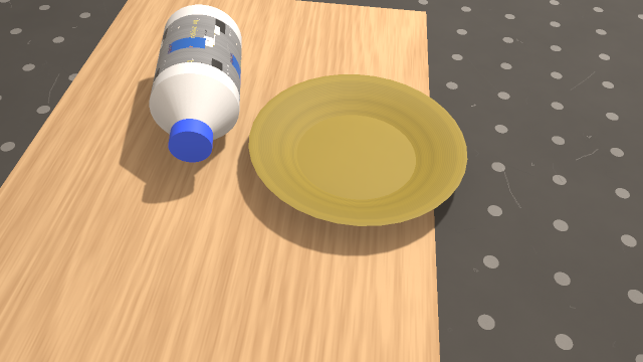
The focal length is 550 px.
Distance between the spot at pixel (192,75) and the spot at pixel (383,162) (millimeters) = 154
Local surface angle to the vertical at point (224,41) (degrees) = 47
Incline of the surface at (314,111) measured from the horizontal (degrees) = 26
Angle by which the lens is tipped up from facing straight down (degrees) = 43
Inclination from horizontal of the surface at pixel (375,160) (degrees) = 0
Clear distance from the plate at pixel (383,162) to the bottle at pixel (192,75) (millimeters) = 12
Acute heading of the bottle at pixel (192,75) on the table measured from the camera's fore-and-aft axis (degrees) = 7
